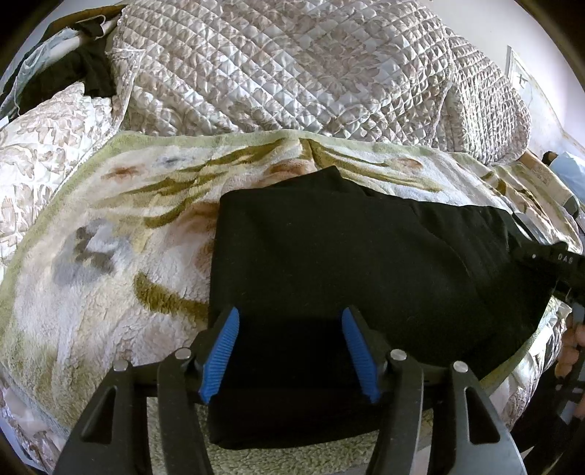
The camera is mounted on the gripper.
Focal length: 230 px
The fleecy floral blanket at (109, 234) and the black pants at (347, 263) sit about 21.4 centimetres from each other.
Taking depth into account, the quilted bedspread at (292, 73) and the spot at (100, 183) are 42.3 centimetres apart.
The Euclidean distance from the spot at (184, 242) to the spot at (218, 280) measures 6.7 centimetres.
The image puts the quilted bedspread at (292, 73) at a depth of 37.3 centimetres.
Looking through the camera, the fleecy floral blanket at (109, 234) is about 16.5 centimetres away.
Along the camera's viewing axis, the black pants at (347, 263) are 15.3 centimetres out.
The spot at (196, 365) lies at a distance from the spot at (197, 200) of about 19.7 centimetres.
The camera sees the spot at (218, 280) at a depth of 13.9 centimetres.
